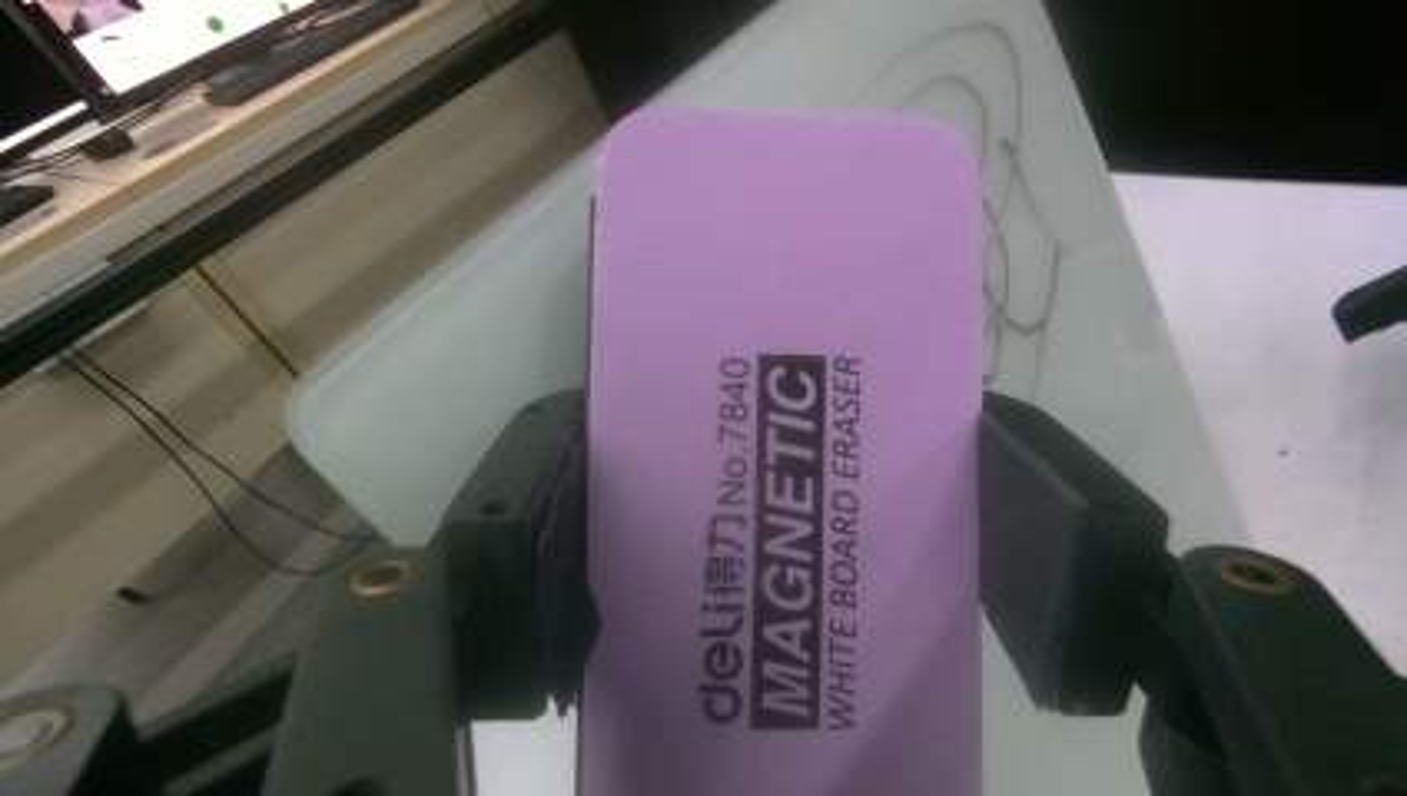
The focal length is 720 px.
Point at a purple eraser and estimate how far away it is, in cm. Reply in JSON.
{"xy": [784, 386], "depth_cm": 8.9}
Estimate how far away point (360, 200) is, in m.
1.326
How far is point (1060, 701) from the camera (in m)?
0.074
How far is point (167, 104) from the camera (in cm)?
145.4
